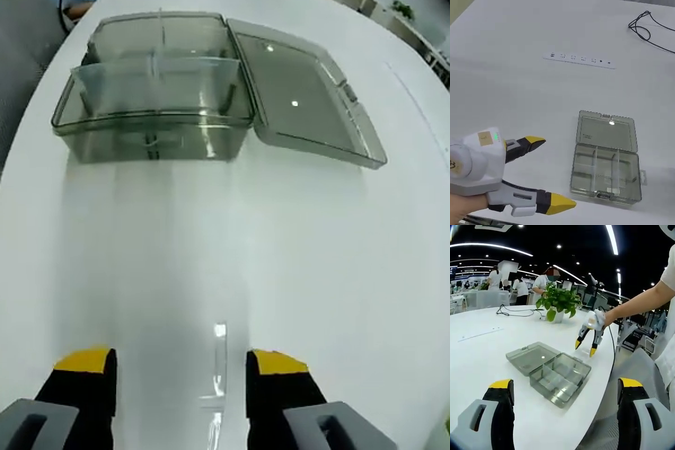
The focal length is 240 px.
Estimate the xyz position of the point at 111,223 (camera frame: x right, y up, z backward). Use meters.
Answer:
(-0.069, 0.002, -0.134)

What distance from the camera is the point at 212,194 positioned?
0.151m

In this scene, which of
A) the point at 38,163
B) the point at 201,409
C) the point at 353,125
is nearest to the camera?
the point at 201,409

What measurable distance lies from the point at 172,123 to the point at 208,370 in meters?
0.136

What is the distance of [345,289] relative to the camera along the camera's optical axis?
0.489 ft

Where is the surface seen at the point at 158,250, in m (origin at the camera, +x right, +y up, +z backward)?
(-0.039, -0.014, -0.134)

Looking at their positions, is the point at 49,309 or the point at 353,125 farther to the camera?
the point at 353,125

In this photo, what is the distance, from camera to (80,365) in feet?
0.227

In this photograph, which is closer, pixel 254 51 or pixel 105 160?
pixel 105 160

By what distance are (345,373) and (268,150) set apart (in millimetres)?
172

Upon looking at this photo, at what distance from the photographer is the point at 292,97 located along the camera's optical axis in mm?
163

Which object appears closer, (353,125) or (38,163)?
(38,163)

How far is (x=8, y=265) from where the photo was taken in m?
0.111

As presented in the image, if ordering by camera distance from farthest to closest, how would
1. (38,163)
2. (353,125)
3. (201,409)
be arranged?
(353,125) > (38,163) > (201,409)

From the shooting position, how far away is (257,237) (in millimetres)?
148

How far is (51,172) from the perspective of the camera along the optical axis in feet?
0.448

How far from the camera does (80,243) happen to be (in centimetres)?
12.7

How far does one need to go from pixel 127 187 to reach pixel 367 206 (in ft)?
0.608

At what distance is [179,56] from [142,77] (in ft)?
0.309

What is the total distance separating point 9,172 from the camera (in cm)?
13.0

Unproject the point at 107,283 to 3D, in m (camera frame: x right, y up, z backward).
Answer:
(-0.067, -0.034, -0.123)

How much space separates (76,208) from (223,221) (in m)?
0.096

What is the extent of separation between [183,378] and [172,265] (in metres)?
0.067
